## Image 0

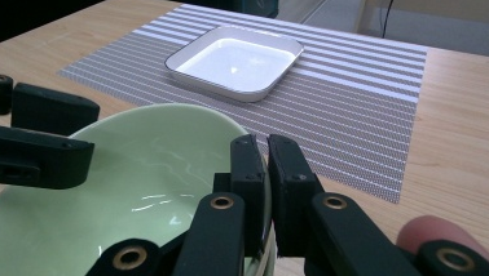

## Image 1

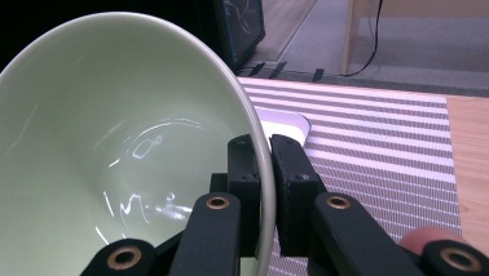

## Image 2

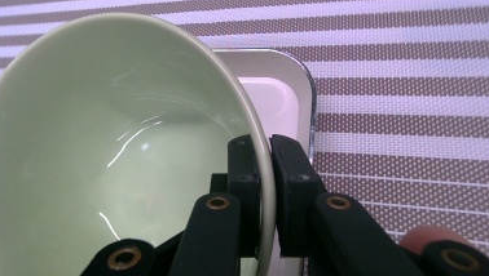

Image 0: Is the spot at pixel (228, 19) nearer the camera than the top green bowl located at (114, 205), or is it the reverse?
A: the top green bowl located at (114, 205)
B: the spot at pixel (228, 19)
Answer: A
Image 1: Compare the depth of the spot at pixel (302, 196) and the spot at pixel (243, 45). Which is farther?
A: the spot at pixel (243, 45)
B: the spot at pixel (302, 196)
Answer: A
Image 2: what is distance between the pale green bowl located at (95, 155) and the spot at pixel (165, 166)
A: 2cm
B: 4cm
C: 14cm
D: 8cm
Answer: B
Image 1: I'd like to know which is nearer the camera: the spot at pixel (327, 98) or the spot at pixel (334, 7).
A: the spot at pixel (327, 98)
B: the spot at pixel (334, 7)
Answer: A
